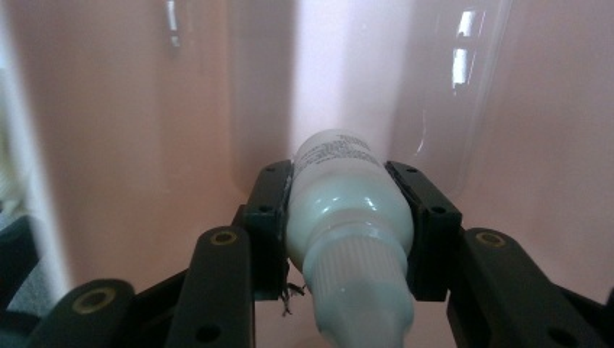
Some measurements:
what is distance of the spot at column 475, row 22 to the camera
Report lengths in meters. About 0.159 m.
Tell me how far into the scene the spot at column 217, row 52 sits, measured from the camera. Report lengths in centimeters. About 16.7 cm.
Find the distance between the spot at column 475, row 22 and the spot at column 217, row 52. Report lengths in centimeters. About 13.4 cm.
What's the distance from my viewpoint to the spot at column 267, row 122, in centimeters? About 18.1 cm.
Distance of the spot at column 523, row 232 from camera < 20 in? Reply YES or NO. YES.
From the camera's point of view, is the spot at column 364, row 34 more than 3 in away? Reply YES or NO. YES.
